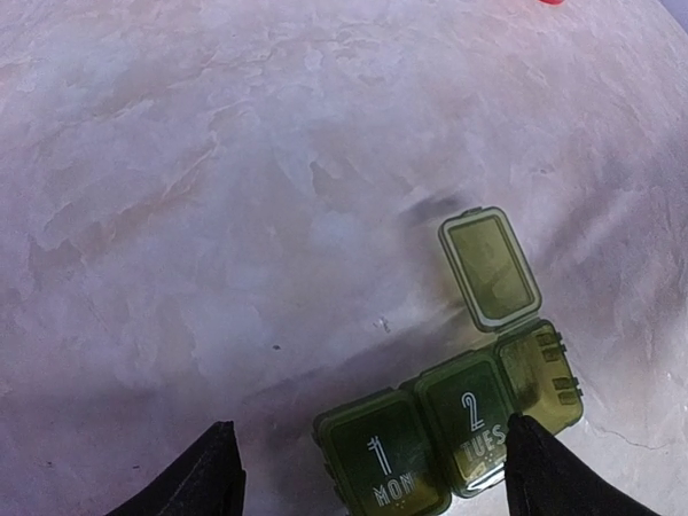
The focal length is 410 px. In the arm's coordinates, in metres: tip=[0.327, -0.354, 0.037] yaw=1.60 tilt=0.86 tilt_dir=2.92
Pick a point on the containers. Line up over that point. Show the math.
Containers: at (447, 430)
Where the gripper would land: (368, 439)
Error right in the picture ≈ 0.023 m
Error up in the picture ≈ 0.000 m
Picture right, in the arm's axes = (cos(yaw), sin(yaw)) = (cos(1.60), sin(1.60)) = (-0.029, 1.000)
Picture up, in the arm's axes = (-sin(yaw), cos(yaw)) = (-1.000, -0.029)
Move = error right * picture right + error up * picture up = 0.023 * (-0.029, 1.000) + 0.000 * (-1.000, -0.029) = (-0.001, 0.023) m
Goal = tip + move = (0.327, -0.354) + (-0.001, 0.023) = (0.326, -0.331) m
Length of the move = sqrt((-0.001)^2 + 0.023^2) = 0.023 m
Lined up to begin with (within 0.02 m)? 0.023 >= 0.02, so no
